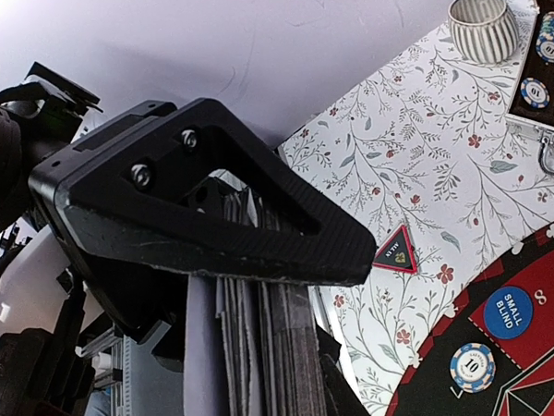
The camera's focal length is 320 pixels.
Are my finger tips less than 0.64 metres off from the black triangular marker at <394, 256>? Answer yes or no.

Yes.

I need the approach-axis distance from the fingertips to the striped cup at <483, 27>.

11.0 inches.

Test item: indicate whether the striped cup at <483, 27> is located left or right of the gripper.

Right.

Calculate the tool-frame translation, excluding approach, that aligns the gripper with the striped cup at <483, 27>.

10.2 inches to the right and 6.6 inches up.

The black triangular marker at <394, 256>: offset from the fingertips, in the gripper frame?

5.5 inches to the right, 4.1 inches down and 8.4 inches forward.

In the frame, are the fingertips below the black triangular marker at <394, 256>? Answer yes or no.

Yes.

